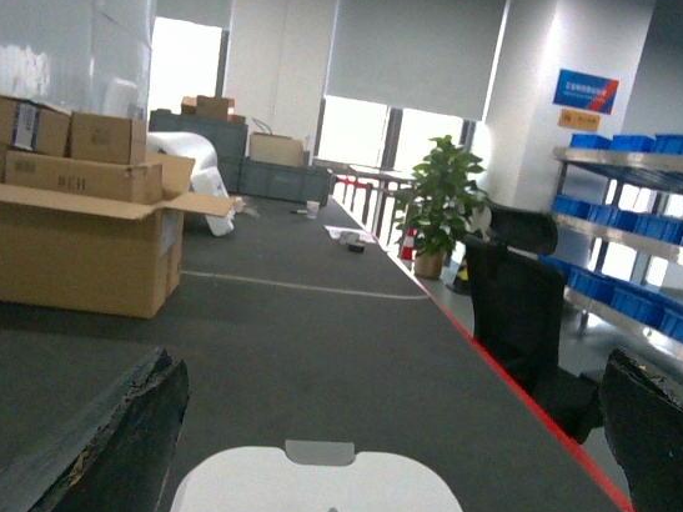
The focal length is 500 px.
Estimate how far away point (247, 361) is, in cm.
96.3
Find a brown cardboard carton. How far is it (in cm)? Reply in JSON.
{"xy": [94, 179], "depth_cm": 101.3}
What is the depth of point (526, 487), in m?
0.73
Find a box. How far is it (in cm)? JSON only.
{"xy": [25, 125], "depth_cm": 99.6}
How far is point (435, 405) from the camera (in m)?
0.92
